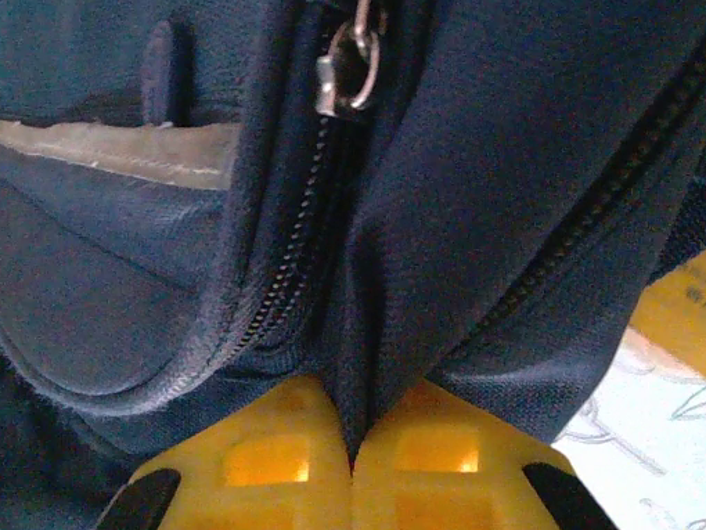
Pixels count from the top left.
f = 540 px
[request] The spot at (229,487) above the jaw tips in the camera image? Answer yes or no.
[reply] no
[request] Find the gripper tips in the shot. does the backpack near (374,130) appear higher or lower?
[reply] higher
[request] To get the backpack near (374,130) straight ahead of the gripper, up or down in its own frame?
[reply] up
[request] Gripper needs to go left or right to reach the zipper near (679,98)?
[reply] right
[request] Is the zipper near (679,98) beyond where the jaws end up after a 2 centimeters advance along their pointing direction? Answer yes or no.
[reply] no
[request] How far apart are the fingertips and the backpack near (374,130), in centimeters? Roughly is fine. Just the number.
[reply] 5
